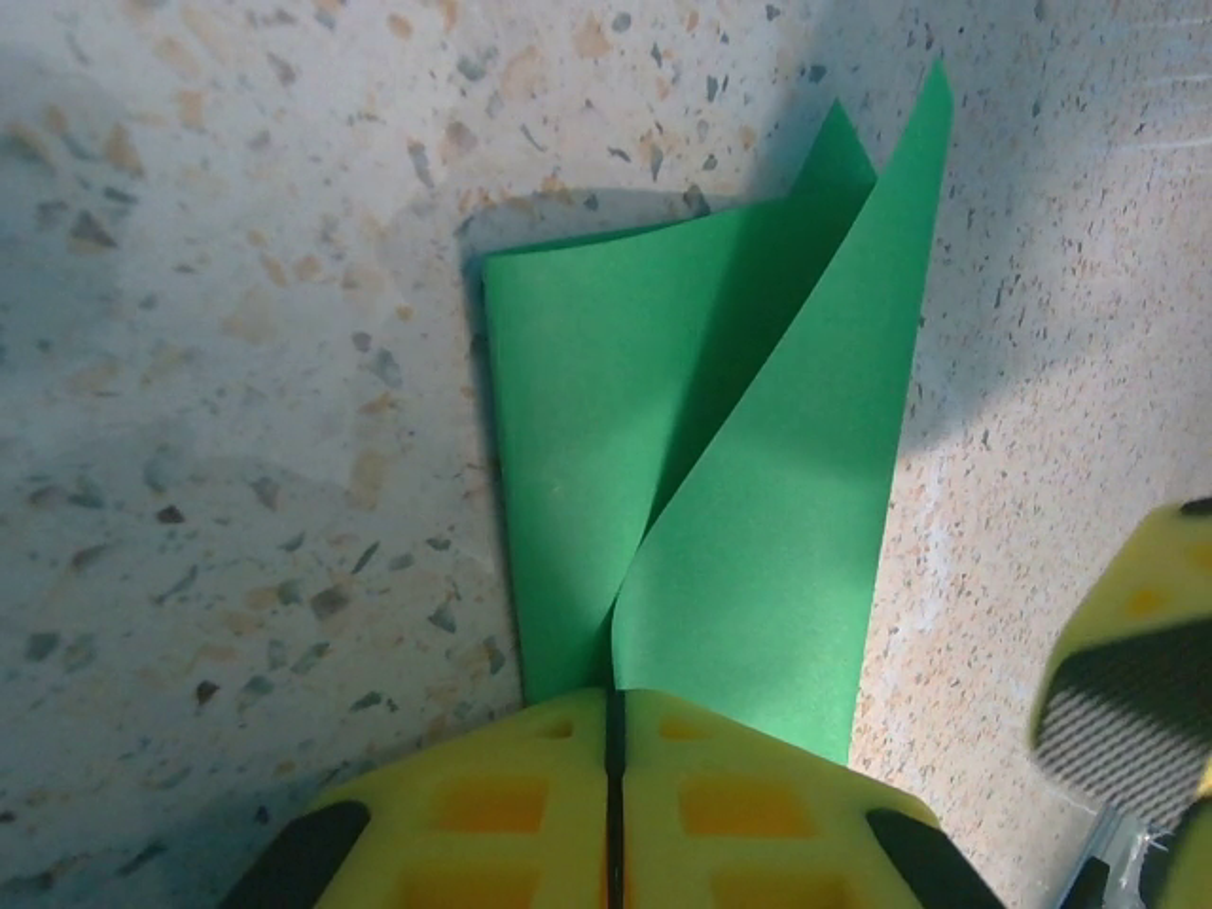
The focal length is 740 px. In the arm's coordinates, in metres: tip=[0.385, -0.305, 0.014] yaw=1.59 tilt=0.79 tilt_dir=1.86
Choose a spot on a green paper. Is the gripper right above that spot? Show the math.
Green paper: at (701, 377)
Spot straight below the gripper: (600, 714)
Offset right in the picture ≈ 0.013 m
Offset up in the picture ≈ 0.043 m
Picture right, in the arm's axes = (cos(yaw), sin(yaw)) = (cos(1.59), sin(1.59)) = (-0.019, 1.000)
Picture up, in the arm's axes = (-sin(yaw), cos(yaw)) = (-1.000, -0.019)
Move = offset right · picture right + offset up · picture up = 0.013 · (-0.019, 1.000) + 0.043 · (-1.000, -0.019) = (-0.043, 0.012) m
New position = tip + move = (0.385, -0.305) + (-0.043, 0.012) = (0.342, -0.293) m
Distance to move = √((-0.043)² + 0.012²) = 0.045 m
Lined up (within 0.02 m)? 0.045 ≥ 0.02, so no
